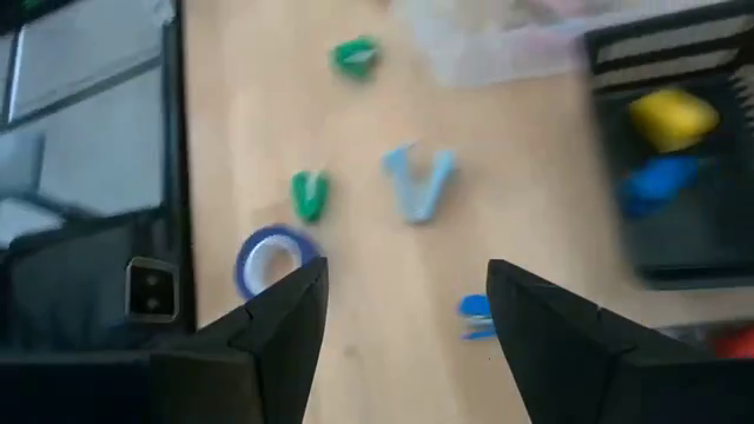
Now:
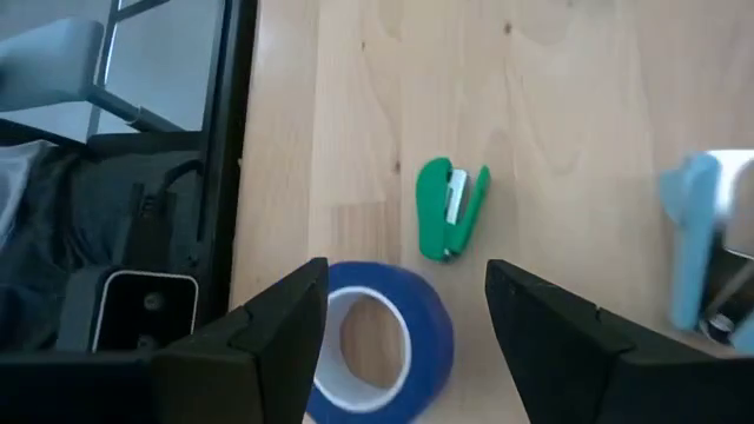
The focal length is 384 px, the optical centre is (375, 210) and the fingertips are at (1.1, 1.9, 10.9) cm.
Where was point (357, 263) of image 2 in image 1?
[265, 226]
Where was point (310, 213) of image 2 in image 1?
[238, 218]
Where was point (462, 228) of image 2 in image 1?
[315, 201]
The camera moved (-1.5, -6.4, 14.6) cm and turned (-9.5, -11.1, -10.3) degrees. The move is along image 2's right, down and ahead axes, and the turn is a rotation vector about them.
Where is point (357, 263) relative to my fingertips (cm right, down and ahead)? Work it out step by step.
In image 1: (265, 226)
Lens distortion: small
With the camera's turn undone = (265, 226) rotated by (9.5, 11.1, 10.3) degrees = (346, 150)
Disparity in y = 150 - 263 = -113 px
Pixels from centre = 150 - 210 = -60 px
Depth = (focal length * move down - pixels from centre * move ahead) / disparity = (384 * (-6.4) - (-60) * 14.6) / (-113) = (-2457.6 - (-876)) / (-113) = -1581.6 / (-113) = 14.0 cm
Right of the camera = (x - centre x) * depth / focal length = (357 - 375) * 14.0 / 384 = -0.7 cm
Down from the camera = (y - centre y) * depth / focal length = (263 - 210) * 14.0 / 384 = 1.9 cm
Offset = (right, down, depth) - fingertips = (-0.7, 1.9, 14.0) - (1.1, 1.9, 10.9) = (-1.8, 0.0, 3.1) cm
Between the fingers? no
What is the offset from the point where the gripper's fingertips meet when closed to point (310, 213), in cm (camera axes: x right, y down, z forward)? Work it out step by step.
In image 1: (238, 218)
Lens distortion: small
With the camera's turn undone = (238, 218) rotated by (9.5, 11.1, 10.3) degrees = (322, 138)
Disparity in y = 138 - 213 = -75 px
Pixels from centre = 138 - 210 = -72 px
Depth = (focal length * move down - pixels from centre * move ahead) / disparity = (384 * (-6.4) - (-72) * 14.6) / (-75) = (-2457.6 - (-1051.2)) / (-75) = -1406.4 / (-75) = 18.8 cm
Right of the camera = (x - centre x) * depth / focal length = (310 - 375) * 18.8 / 384 = -3.2 cm
Down from the camera = (y - centre y) * depth / focal length = (213 - 210) * 18.8 / 384 = 0.1 cm
Offset = (right, down, depth) - fingertips = (-3.2, 0.1, 18.8) - (1.1, 1.9, 10.9) = (-4.3, -1.8, 7.9) cm
Between the fingers? no
